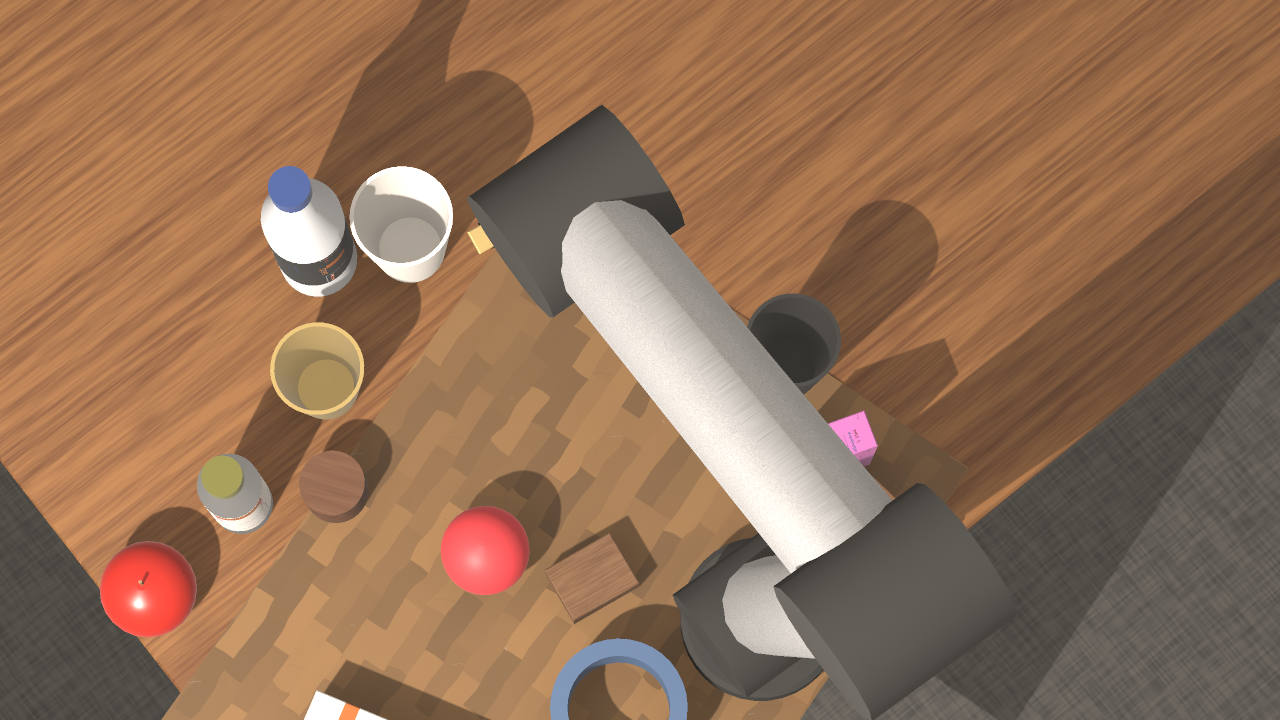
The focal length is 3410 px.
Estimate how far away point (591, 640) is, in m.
2.578
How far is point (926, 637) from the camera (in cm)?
185.5
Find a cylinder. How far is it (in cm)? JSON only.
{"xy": [333, 486], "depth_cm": 256.0}
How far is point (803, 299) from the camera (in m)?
2.521
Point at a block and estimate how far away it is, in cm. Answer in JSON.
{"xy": [592, 578], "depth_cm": 256.2}
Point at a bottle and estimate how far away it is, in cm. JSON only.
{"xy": [308, 233], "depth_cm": 247.0}
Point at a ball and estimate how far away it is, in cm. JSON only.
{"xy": [485, 550], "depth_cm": 252.4}
